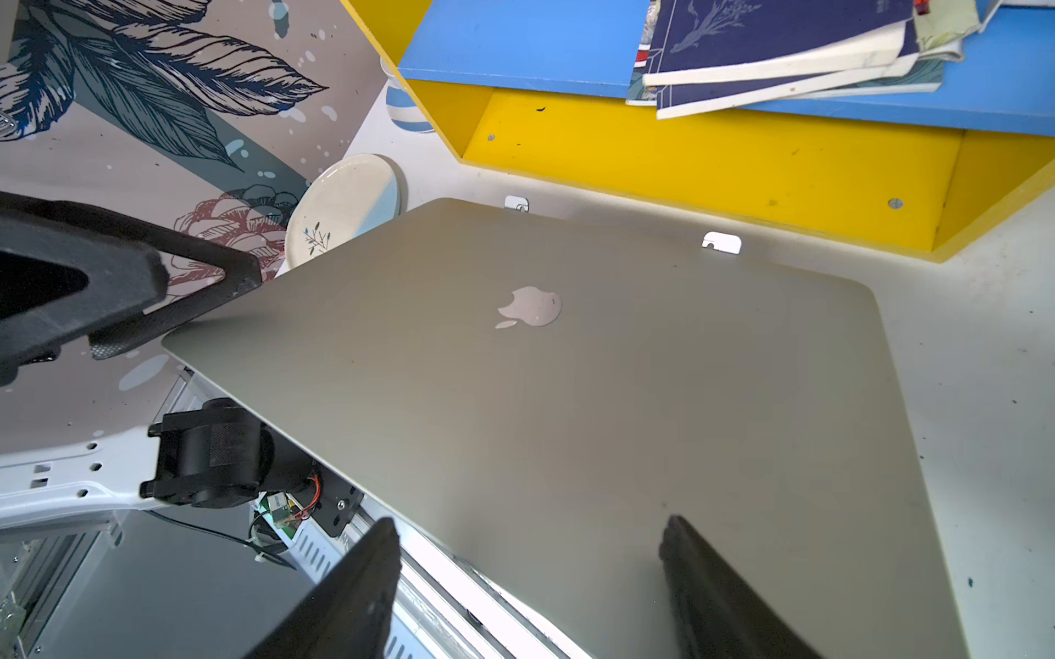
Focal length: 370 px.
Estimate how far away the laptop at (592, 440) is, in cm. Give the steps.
True size ≈ 27.9 cm
Endpoints: (193, 368), (928, 501)
Size in pixels = sqrt((928 - 193)^2 + (501 - 368)^2) = 747 px
Depth = focal length * true size / size in pixels = 370 * 27.9 / 747 = 13.8 cm
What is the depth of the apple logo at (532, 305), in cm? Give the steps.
True size ≈ 3.2 cm
Endpoints: (499, 308), (561, 304)
Size in pixels = sqrt((561 - 499)^2 + (308 - 304)^2) = 62 px
Depth = focal length * true size / size in pixels = 370 * 3.2 / 62 = 19.1 cm
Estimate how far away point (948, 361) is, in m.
0.281
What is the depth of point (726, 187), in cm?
36.7
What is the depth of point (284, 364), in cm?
16.6
